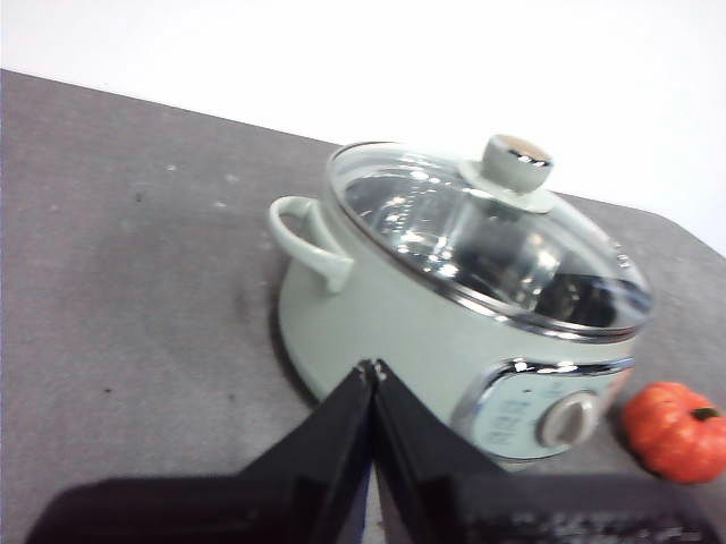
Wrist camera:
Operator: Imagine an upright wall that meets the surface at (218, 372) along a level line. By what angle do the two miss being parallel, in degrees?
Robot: approximately 90°
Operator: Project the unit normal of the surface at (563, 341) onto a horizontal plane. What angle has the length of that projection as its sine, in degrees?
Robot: approximately 71°
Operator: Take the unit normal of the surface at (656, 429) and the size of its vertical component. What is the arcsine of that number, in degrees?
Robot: approximately 17°
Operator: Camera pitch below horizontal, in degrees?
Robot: approximately 31°
